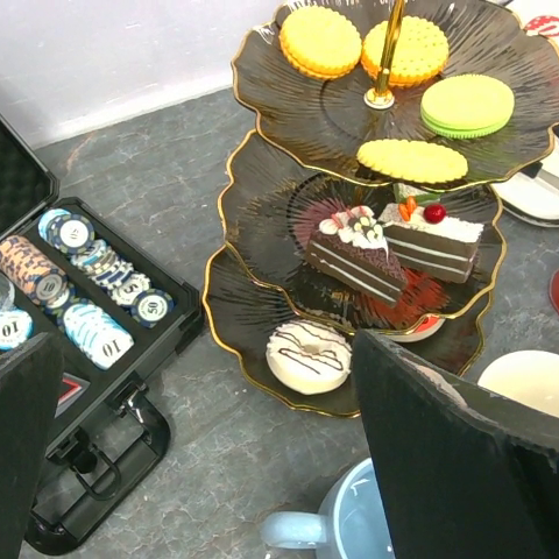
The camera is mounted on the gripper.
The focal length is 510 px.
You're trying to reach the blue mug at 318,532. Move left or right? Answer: The answer is right.
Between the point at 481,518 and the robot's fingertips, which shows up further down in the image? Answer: In the image, the point at 481,518 appears further down.
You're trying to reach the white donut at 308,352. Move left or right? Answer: The answer is right.
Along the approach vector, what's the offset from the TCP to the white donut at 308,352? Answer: I'd say 13.7 centimetres.
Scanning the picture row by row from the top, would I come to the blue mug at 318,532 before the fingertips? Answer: No.
